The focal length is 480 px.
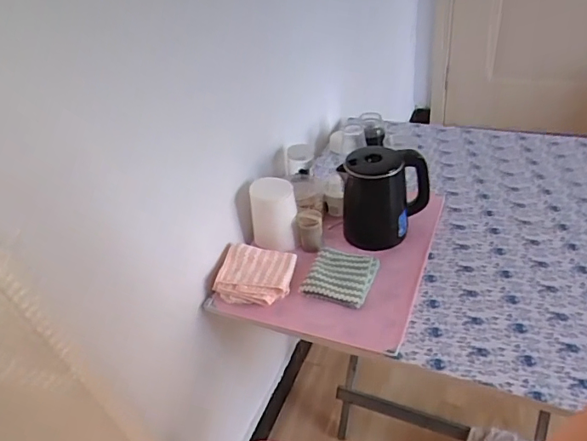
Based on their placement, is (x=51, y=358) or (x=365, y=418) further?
(x=365, y=418)

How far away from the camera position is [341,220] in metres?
1.07

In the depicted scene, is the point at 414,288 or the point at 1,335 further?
the point at 414,288

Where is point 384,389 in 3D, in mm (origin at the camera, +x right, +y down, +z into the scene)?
(243, 448, 1266)

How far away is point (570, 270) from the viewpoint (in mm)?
859

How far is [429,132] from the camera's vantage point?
136.6cm

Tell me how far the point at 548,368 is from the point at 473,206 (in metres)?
0.43

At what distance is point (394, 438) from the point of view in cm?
122.8

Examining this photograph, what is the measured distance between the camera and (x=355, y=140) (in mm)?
1333

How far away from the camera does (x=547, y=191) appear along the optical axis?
3.492 ft

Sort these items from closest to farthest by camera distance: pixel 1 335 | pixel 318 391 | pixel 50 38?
pixel 1 335
pixel 50 38
pixel 318 391

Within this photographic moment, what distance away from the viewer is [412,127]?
4.471ft

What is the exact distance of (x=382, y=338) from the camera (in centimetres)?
76.8

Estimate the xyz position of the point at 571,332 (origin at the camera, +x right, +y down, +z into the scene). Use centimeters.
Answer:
(43.6, 17.5, 74.9)

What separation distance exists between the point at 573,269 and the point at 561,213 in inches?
7.08

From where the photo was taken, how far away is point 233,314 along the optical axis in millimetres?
871

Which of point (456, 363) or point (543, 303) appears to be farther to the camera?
point (543, 303)

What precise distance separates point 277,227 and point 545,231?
537 mm

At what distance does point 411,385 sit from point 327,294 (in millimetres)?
567

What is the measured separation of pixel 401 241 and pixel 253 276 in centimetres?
31.9

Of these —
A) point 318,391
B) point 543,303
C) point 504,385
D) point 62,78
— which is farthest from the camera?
point 318,391

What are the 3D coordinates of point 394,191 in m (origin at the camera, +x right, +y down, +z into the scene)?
(0.228, -0.067, 1.082)

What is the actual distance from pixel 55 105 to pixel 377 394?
107.8 cm
